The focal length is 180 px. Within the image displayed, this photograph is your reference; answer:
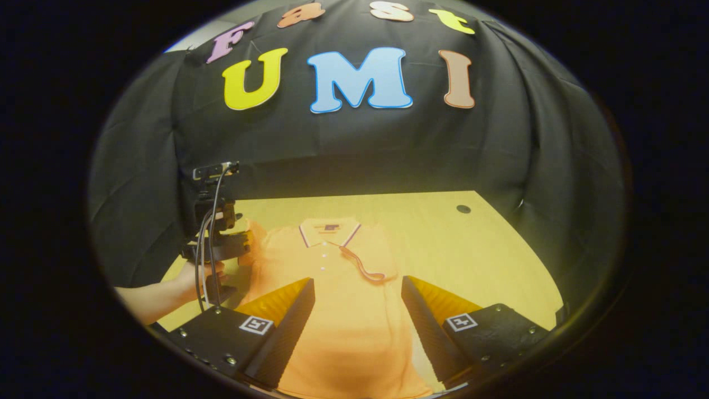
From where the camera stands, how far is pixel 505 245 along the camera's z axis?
13.73 inches

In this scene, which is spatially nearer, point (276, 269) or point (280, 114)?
point (276, 269)

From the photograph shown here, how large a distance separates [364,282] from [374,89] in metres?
0.631

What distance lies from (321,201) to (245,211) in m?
0.298

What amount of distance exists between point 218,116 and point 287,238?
670 millimetres

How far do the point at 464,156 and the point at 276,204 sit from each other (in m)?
0.759

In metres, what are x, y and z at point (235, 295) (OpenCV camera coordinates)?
(-0.260, 0.233, 0.270)

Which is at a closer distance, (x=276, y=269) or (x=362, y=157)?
(x=276, y=269)

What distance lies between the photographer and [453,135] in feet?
1.817

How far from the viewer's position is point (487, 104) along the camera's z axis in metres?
0.459

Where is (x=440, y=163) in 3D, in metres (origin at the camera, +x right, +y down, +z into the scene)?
(0.327, -0.157, 0.612)

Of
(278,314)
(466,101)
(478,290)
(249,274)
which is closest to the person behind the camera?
(278,314)

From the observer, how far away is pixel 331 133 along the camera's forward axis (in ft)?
1.887

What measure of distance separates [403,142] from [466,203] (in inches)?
13.27

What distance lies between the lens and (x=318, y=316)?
25.1 cm

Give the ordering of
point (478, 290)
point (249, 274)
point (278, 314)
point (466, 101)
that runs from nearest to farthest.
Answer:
1. point (278, 314)
2. point (478, 290)
3. point (249, 274)
4. point (466, 101)

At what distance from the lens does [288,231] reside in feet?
1.553

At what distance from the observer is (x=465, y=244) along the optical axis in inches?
15.34

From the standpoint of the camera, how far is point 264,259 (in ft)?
1.232

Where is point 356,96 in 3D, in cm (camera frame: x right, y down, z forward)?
(0.7, -39.2, 50.9)

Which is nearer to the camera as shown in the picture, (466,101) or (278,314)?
(278,314)

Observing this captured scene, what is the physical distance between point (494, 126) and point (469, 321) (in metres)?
0.792

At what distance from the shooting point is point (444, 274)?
319 mm
